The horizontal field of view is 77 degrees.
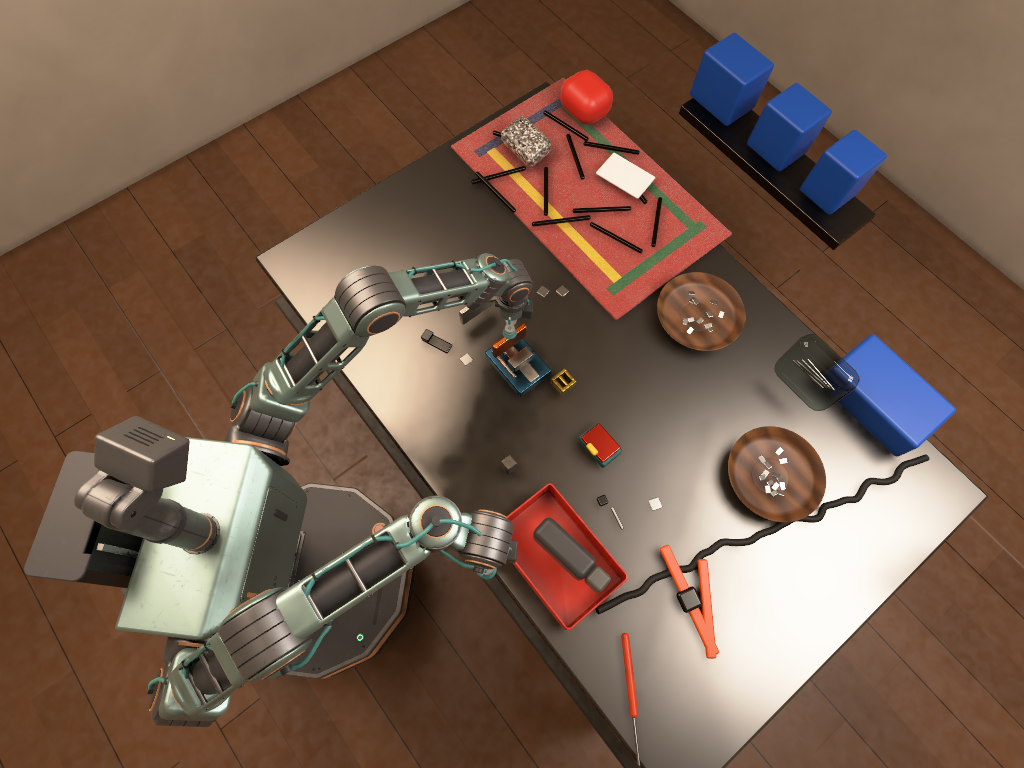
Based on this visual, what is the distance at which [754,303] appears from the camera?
5.413 ft

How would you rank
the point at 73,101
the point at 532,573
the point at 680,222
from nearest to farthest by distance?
1. the point at 532,573
2. the point at 680,222
3. the point at 73,101

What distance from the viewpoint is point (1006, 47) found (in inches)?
84.79

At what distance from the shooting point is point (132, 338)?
2.462m

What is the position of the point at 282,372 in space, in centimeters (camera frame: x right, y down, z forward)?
(-41.0, -2.1, 114.5)

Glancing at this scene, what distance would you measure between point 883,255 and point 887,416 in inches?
59.60

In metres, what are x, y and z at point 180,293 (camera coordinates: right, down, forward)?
(-1.311, -0.358, 2.536)

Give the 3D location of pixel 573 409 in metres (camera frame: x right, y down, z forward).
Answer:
(0.147, 0.061, 1.536)

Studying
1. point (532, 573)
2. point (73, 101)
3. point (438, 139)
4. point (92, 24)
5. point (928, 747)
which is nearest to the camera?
point (532, 573)

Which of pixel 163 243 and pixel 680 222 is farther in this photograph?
pixel 163 243

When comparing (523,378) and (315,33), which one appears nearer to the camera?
(523,378)

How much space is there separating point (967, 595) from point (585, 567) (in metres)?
1.679

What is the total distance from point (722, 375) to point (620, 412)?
27.5 cm

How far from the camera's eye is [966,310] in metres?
2.564

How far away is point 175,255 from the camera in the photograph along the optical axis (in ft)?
8.527

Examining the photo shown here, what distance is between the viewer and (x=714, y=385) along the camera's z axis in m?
1.565

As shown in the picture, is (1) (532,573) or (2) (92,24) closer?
(1) (532,573)

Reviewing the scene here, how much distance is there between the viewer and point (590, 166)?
178.9cm

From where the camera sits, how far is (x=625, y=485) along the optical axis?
1.471 m

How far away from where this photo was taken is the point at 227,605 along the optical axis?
106.2 centimetres

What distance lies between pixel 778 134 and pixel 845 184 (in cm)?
25.6

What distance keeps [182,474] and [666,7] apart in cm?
325.1

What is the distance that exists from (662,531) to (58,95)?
2514 millimetres
